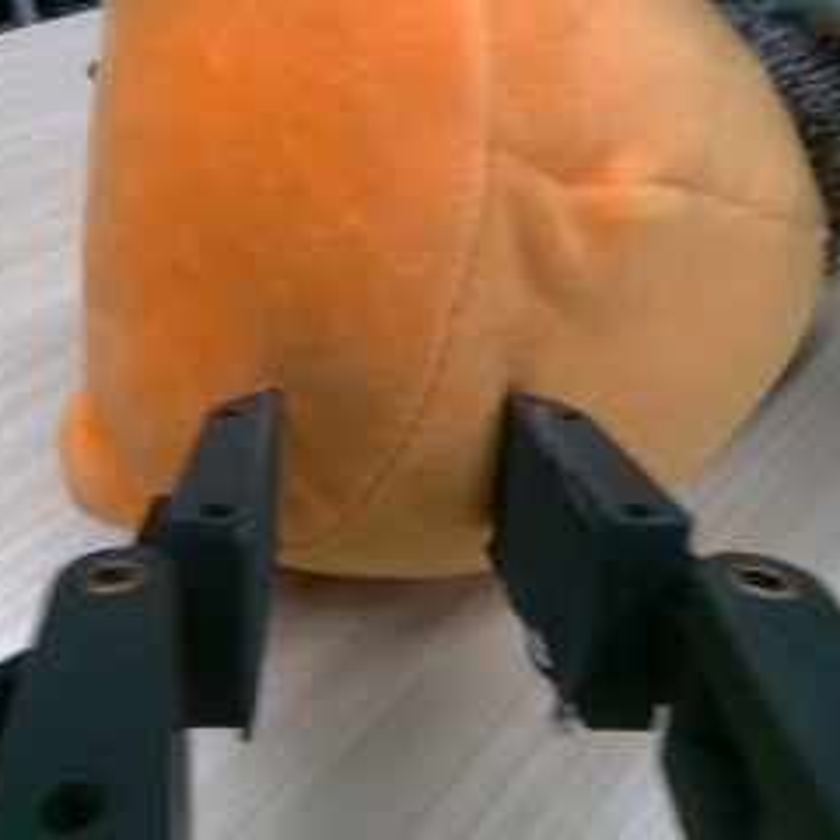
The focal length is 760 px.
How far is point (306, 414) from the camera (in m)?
0.100
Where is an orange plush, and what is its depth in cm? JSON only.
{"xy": [446, 201], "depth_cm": 10.2}
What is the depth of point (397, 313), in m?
0.107
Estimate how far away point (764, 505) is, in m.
0.167
